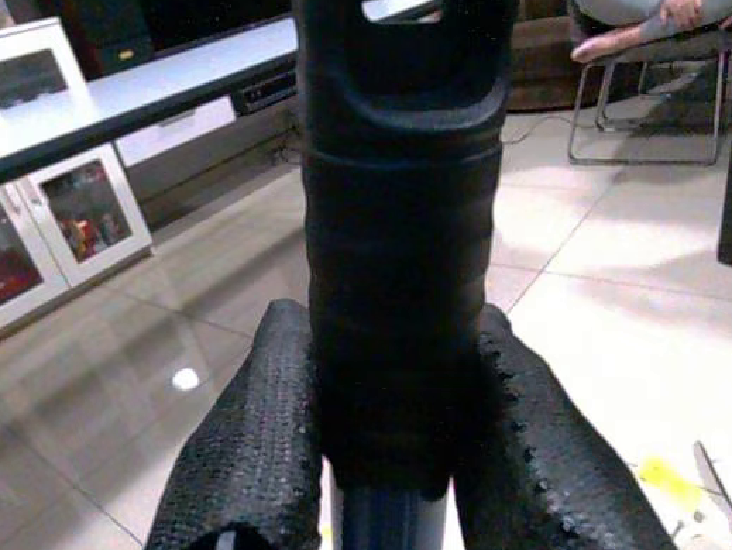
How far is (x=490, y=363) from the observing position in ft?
0.257

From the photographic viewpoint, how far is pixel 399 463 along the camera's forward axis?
0.079m

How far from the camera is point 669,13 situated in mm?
1653

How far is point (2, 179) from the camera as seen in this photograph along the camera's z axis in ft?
2.276

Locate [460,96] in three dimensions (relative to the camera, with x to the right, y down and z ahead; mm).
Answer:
(10, -19, 61)

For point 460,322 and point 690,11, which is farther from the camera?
point 690,11

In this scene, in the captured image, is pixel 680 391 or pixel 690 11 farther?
pixel 690 11

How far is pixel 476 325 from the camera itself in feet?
0.244

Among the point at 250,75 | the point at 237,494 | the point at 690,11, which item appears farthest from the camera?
the point at 690,11

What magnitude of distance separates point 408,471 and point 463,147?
0.045 metres

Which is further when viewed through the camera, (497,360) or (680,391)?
(680,391)

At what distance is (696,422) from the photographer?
96.4 centimetres

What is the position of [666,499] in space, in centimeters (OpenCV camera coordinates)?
(42.6, 31.9, 82.1)

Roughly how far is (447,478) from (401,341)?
0.027 metres

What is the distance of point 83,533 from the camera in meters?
0.999

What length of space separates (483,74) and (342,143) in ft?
0.055

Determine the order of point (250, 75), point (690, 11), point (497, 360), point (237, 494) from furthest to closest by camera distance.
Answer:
point (690, 11)
point (250, 75)
point (497, 360)
point (237, 494)

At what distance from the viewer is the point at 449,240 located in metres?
0.064

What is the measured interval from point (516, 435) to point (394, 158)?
1.33 inches

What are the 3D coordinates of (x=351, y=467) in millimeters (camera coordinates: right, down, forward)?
(-2, 28, 82)

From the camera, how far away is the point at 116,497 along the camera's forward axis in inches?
41.66
